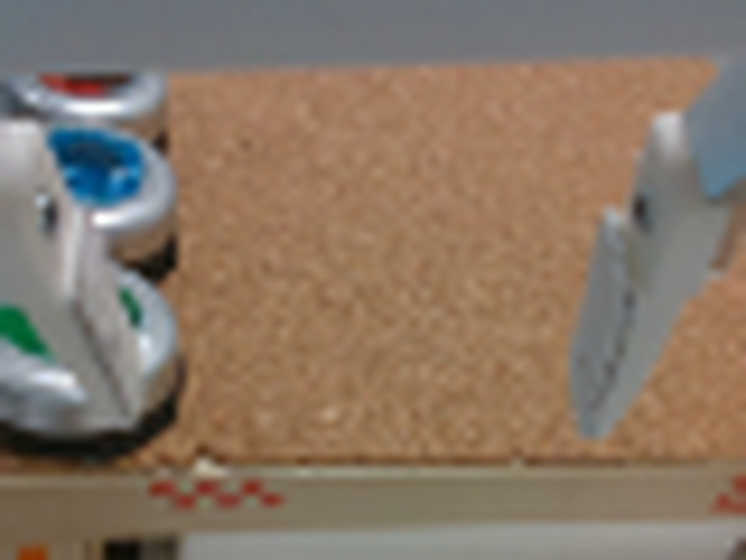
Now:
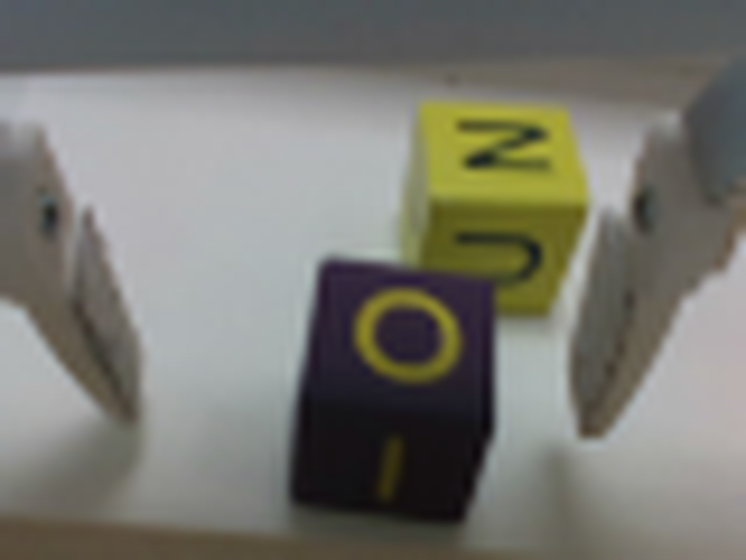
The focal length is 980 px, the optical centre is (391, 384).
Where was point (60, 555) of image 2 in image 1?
out of view
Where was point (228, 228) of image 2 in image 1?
out of view
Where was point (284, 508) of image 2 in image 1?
out of view
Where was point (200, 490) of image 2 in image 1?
out of view
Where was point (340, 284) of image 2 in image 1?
out of view
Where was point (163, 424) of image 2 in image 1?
out of view
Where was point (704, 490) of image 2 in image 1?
out of view
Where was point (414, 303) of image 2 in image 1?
out of view
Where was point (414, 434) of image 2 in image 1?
out of view
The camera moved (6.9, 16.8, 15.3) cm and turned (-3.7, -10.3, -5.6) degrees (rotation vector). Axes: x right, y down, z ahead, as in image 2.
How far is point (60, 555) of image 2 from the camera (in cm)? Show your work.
Match in image 1: out of view, so can't triangulate
Depth by eye ≈ 10.7 cm
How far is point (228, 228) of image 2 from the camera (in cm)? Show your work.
Match in image 1: out of view, so can't triangulate
Depth by eye ≈ 23.7 cm
